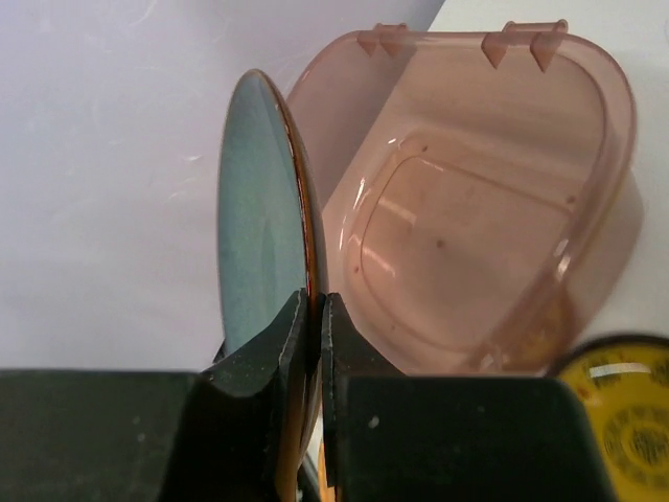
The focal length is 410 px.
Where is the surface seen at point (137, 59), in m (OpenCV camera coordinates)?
(-0.237, -0.238, 0.487)

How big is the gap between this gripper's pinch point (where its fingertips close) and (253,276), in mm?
92

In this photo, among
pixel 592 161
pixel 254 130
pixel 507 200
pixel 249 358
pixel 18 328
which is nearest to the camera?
pixel 249 358

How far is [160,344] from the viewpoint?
700mm

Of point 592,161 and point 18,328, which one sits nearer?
point 592,161

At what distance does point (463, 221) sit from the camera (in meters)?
0.46

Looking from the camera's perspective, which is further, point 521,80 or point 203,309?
point 203,309

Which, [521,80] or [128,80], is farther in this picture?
[128,80]

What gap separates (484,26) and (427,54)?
0.671 ft

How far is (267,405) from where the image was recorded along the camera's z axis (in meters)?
0.07

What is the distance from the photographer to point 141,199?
57.0 cm

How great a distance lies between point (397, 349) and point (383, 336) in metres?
0.03

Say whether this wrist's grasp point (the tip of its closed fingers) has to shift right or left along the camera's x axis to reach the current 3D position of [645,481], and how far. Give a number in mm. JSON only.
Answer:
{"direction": "right", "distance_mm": 29}

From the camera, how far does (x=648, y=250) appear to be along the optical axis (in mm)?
323

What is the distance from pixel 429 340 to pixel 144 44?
47.8 centimetres

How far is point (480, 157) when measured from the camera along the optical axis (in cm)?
46.8

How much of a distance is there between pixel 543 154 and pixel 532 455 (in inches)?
17.49

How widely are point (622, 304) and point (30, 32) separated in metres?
0.63

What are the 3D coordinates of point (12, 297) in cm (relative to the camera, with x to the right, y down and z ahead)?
(-43.9, 5.5, 55.0)

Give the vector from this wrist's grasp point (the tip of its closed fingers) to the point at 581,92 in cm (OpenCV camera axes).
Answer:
(16.7, -12.4, 11.3)

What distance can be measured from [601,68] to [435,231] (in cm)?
26.5

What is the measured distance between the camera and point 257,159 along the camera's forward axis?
20.9 centimetres

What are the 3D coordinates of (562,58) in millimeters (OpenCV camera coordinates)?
(149, -130, 264)

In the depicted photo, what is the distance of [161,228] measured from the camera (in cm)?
60.4

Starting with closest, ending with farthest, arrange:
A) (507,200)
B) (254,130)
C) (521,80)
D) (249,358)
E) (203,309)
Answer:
(249,358) < (254,130) < (521,80) < (507,200) < (203,309)

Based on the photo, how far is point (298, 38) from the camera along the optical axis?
560 mm

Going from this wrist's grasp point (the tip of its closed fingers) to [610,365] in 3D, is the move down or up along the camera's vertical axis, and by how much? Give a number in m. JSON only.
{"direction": "down", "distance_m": 0.068}
